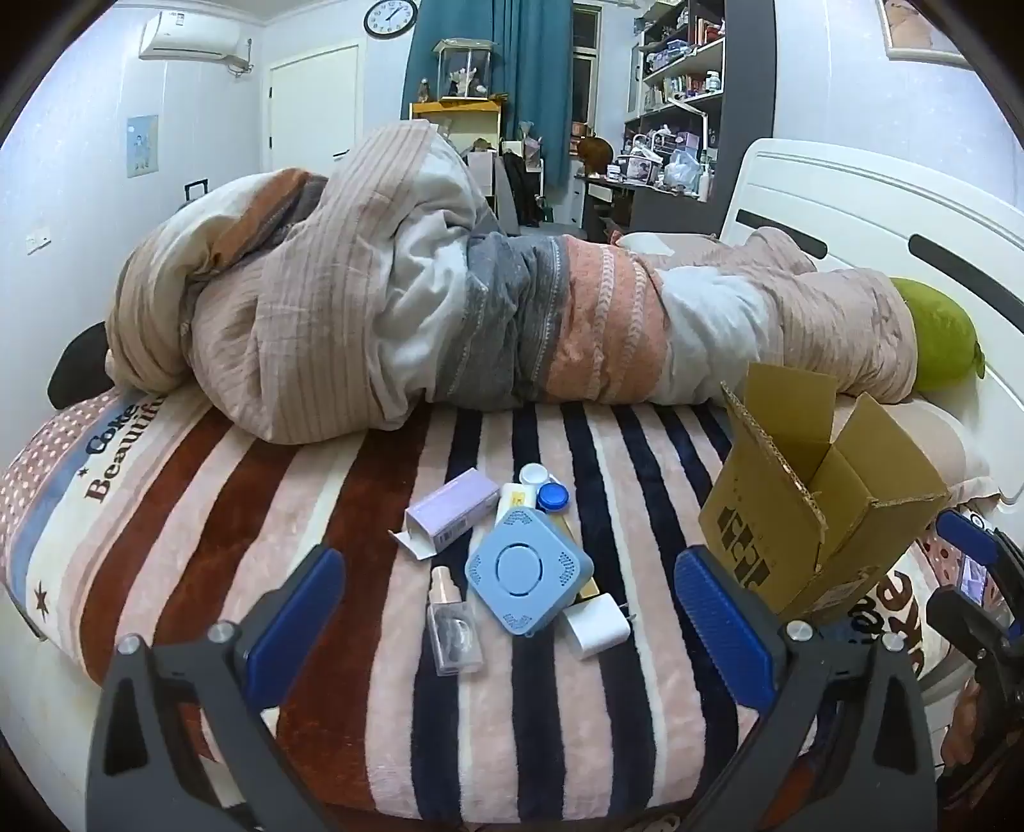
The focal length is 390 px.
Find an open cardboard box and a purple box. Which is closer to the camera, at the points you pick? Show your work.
Open cardboard box: pixel (813, 512), depth ≈ 17.2 cm
Purple box: pixel (451, 509), depth ≈ 34.8 cm
Compare the depths: 17.2 < 34.8
Closer: open cardboard box
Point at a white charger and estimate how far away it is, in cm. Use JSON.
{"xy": [596, 628], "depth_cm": 26.7}
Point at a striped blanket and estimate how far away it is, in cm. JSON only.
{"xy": [358, 550], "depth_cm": 32.9}
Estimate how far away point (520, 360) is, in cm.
47.4
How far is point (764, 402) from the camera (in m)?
0.308
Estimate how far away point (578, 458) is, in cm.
45.5
